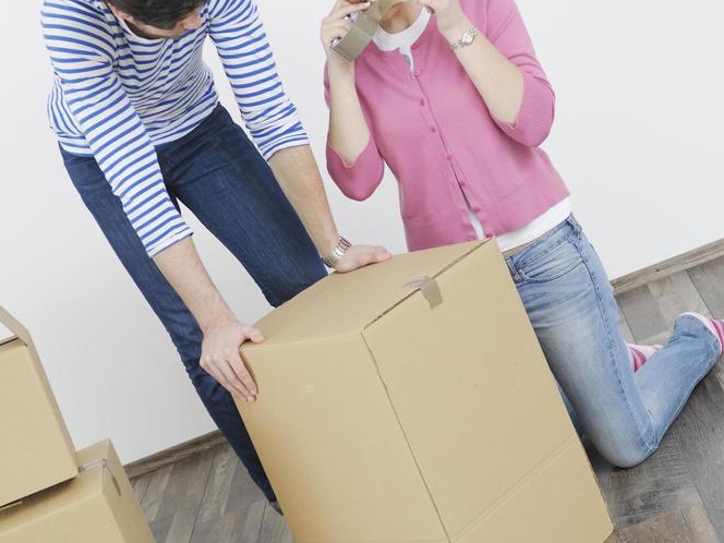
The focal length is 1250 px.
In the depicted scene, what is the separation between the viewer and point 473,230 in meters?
2.05

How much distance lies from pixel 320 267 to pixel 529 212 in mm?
379

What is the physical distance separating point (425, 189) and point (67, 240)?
3.78 feet

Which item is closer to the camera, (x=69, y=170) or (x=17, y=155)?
(x=69, y=170)

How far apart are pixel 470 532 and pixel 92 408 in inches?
61.0

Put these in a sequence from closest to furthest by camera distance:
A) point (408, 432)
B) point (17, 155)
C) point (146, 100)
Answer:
1. point (408, 432)
2. point (146, 100)
3. point (17, 155)

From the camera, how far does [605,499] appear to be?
2.06m

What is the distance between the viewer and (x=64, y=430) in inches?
65.0

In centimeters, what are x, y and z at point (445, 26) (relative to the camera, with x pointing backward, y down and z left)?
(-189, -37, -13)

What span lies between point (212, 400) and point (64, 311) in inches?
39.1

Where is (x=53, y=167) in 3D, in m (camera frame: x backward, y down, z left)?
(-2.84, -0.24, 0.71)

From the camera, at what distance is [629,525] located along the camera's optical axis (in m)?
1.95

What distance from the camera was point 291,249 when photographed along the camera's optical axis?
7.00 ft

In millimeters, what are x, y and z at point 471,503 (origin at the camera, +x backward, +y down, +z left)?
(-1721, 311, -147)

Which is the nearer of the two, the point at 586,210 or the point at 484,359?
the point at 484,359

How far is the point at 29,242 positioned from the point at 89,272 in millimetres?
155

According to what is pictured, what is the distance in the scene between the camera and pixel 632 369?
2.19 metres

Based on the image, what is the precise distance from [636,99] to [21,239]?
1.47 metres

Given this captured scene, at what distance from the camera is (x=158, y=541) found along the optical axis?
8.55ft

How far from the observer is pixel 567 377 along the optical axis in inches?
81.7

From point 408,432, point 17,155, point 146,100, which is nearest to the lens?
point 408,432

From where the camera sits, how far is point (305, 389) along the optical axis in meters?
1.69
